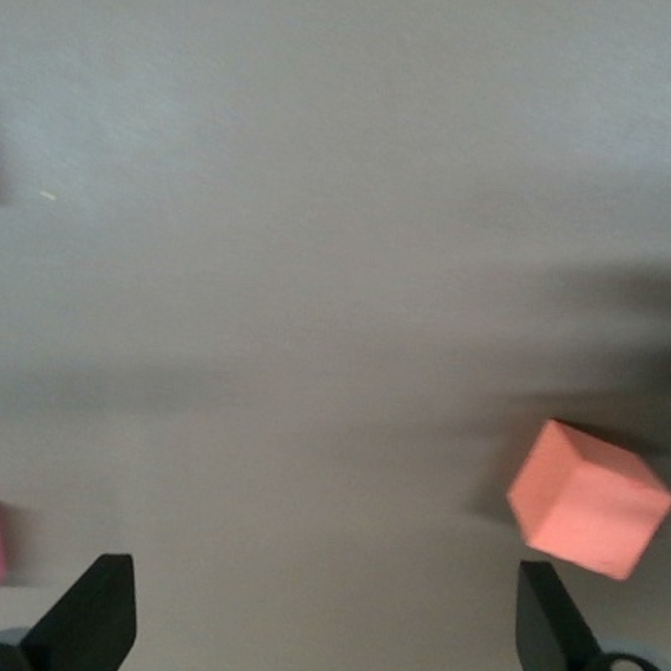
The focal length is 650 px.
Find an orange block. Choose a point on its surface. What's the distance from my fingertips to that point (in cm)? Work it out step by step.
Where the fingertips would meet: pixel (326, 596), depth ≈ 16.4 cm
Orange block: pixel (591, 500), depth ≈ 35.9 cm
Forward = object depth − fingertip depth = 35.9 − 16.4 = 19.5 cm
Right of the fingertips ≈ 13.4 cm
Down from the fingertips ≈ 2.1 cm
Total distance = √(forward² + right² + down²) = √(19.5² + 13.4² + 2.1²) = 23.8 cm
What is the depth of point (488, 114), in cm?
36.1
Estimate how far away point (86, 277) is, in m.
0.387
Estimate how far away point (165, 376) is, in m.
0.403
